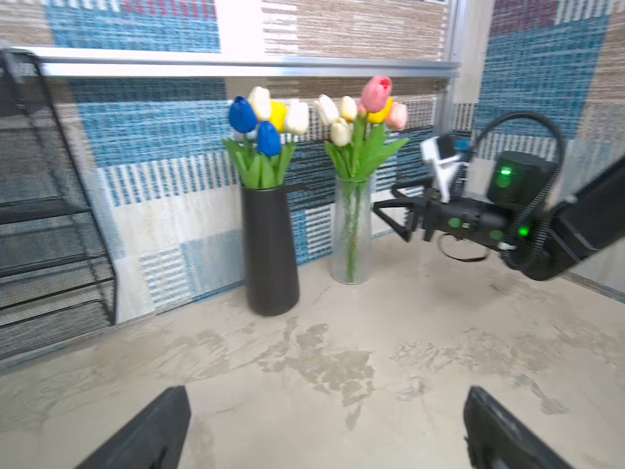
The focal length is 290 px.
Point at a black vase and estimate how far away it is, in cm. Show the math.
Pixel: (272, 275)
Edges: (265, 189), (274, 315)
Apparent size = sqrt((274 - 265)^2 + (315 - 189)^2) = 126 px
Real size ≈ 20.9 cm
Depth = focal length * real size / apparent size = 290 * 20.9 / 126 = 48.1 cm
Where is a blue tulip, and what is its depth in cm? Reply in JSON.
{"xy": [240, 116], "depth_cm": 36.7}
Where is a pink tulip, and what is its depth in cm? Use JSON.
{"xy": [378, 88], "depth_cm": 38.0}
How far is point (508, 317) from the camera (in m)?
0.49
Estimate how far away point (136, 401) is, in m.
0.37
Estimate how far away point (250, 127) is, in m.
0.38
